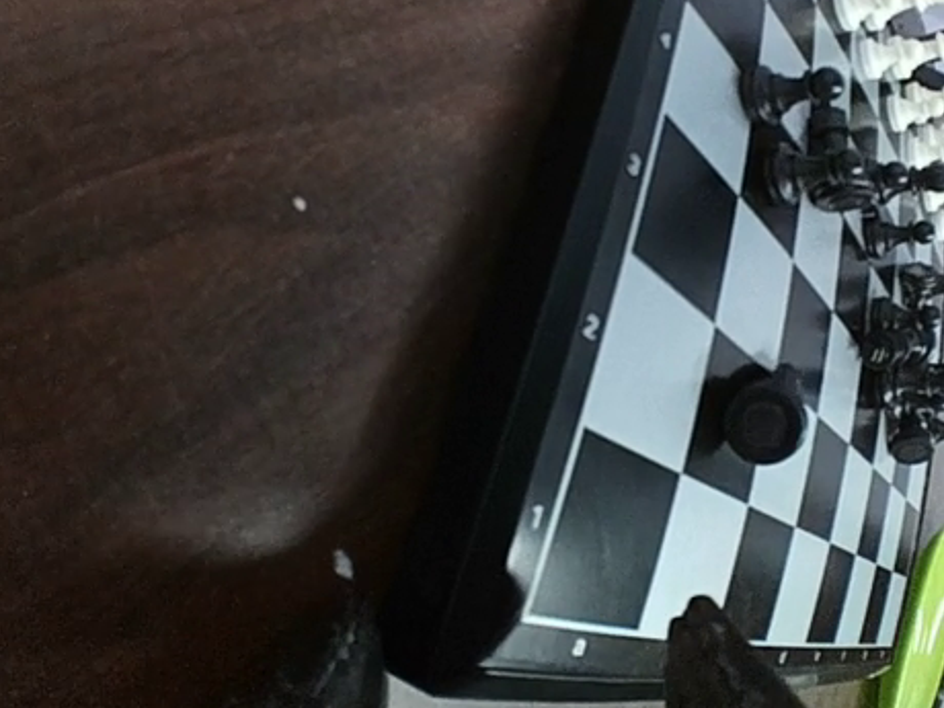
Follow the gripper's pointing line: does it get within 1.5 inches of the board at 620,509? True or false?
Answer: True
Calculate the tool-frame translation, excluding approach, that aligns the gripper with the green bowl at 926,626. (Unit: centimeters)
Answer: Right: 22.9 centimeters / down: 22.5 centimeters
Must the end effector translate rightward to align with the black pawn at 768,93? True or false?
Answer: True
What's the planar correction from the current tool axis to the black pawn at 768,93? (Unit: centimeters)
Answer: Right: 6.0 centimeters / up: 6.1 centimeters
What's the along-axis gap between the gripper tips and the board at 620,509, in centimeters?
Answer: 2.5 centimeters
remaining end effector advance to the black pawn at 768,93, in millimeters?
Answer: 102 millimeters
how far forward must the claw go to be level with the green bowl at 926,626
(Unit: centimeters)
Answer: 14.1 centimeters
